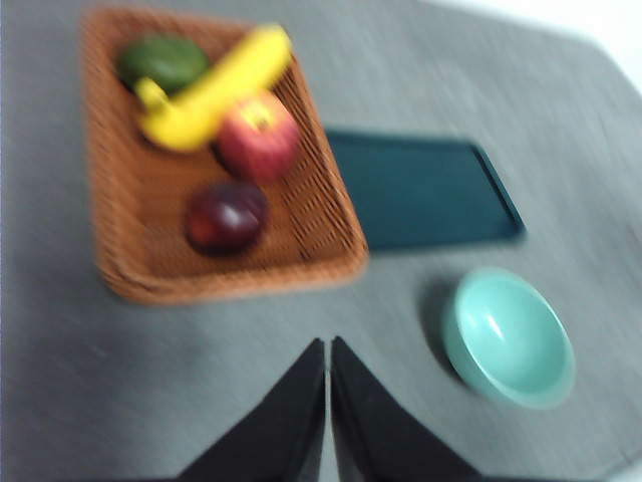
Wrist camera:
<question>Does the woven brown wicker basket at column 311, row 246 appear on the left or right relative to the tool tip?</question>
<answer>Should be left.</answer>
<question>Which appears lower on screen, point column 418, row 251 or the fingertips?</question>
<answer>The fingertips are lower in the camera image.</answer>
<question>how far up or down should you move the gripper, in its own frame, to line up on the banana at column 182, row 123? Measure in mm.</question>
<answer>For the arm to point straight at the banana at column 182, row 123, its up/down shift in the tool frame is 32 mm up.</answer>
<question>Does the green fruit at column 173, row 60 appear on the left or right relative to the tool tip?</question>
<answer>Should be left.</answer>
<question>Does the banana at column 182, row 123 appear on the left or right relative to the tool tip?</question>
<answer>Should be left.</answer>
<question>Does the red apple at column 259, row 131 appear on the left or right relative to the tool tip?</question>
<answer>Should be left.</answer>
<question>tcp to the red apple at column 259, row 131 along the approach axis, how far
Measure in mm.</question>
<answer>279 mm from the fingertips.</answer>
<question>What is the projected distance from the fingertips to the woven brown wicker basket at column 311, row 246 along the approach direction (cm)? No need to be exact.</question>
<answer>That'd be 27 cm.</answer>
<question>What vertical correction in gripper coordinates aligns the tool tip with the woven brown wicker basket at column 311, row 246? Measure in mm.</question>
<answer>Move 75 mm down.</answer>
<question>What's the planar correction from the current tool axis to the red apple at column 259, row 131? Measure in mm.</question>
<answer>The gripper should go 58 mm left and 25 mm up.</answer>
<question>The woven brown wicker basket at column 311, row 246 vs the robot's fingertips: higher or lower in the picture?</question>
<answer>The woven brown wicker basket at column 311, row 246 is higher in the picture.</answer>
